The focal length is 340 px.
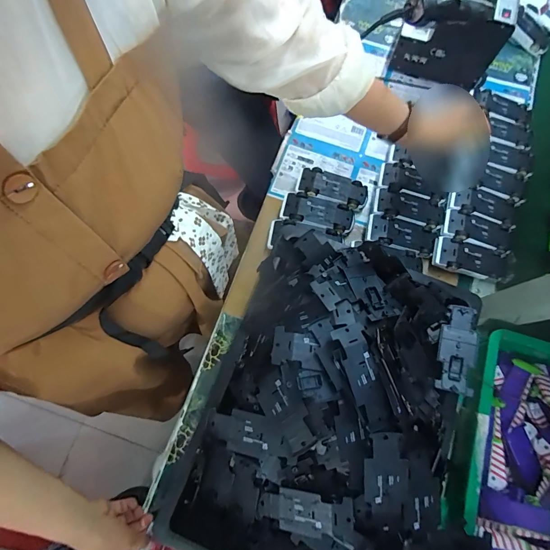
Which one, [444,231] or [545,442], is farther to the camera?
[444,231]

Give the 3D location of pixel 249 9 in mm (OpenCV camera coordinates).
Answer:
(-23, -235, 303)

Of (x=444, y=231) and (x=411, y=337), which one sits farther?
(x=444, y=231)

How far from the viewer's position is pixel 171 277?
1.228ft

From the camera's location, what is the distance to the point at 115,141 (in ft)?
0.69

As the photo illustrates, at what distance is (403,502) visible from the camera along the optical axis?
394 mm

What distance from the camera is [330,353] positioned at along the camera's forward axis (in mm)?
418

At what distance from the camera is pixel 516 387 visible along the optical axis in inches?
19.71

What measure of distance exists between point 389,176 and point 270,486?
0.53 m

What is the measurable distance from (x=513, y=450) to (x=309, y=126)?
0.65 m

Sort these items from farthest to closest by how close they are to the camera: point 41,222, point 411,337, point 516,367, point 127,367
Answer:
point 516,367 > point 411,337 > point 127,367 > point 41,222

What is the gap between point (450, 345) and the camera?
47.4cm

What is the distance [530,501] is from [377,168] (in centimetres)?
55.8

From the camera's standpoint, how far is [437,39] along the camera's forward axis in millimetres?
662

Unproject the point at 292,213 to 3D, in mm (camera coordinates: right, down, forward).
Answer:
(30, -108, 598)

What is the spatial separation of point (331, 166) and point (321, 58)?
281 mm

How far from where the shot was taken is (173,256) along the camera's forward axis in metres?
0.38

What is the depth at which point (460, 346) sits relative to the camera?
46.9cm

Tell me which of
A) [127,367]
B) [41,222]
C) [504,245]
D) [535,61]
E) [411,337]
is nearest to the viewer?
[41,222]

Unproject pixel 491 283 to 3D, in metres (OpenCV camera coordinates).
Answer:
(0.374, 0.014, 0.590)

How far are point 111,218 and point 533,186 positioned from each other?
74.0 centimetres

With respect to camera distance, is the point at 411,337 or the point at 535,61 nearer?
the point at 411,337

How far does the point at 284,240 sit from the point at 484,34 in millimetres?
526
